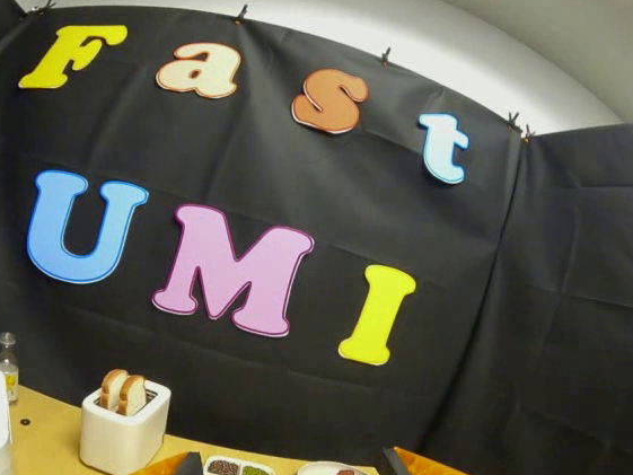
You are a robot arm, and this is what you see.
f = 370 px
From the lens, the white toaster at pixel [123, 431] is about 46.3 cm away.
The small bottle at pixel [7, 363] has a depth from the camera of 53.6 cm.
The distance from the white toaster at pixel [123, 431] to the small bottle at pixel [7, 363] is 37.9 cm.
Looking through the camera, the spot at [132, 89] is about 85.7 cm away.
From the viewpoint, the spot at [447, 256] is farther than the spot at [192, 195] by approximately 13.4 cm.
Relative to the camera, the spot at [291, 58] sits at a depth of 98.8 cm.
